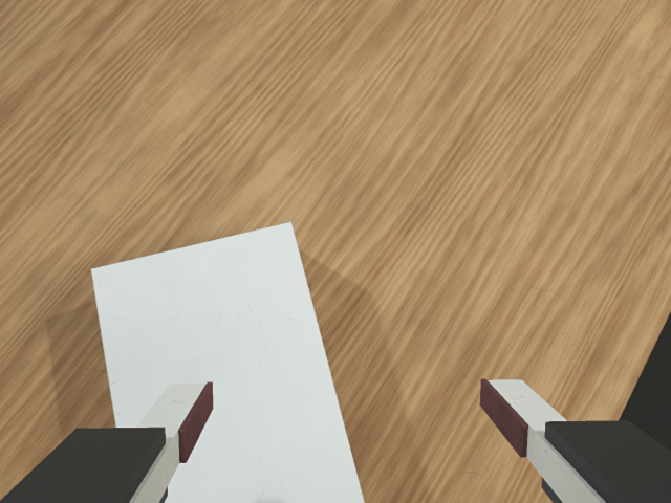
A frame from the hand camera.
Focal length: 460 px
Prompt: Does the spot at column 433, row 37 or the spot at column 153, row 256 sit farther from the camera?
Response: spot at column 433, row 37

Prompt: Compare the depth of the box seen at column 251, row 361 and the spot at column 642, row 242; which is closer to the camera?
Response: box seen at column 251, row 361

Prompt: Determine whether the spot at column 225, row 49 is positioned at a distance of less than 0.2 m from the camera.
Response: No.

Prompt: Determine whether the spot at column 169, row 97 or the spot at column 141, row 274 is closer to the camera.
Response: spot at column 141, row 274

Prompt: Depth of the spot at column 8, row 266 from the viewer in m?
Response: 0.320

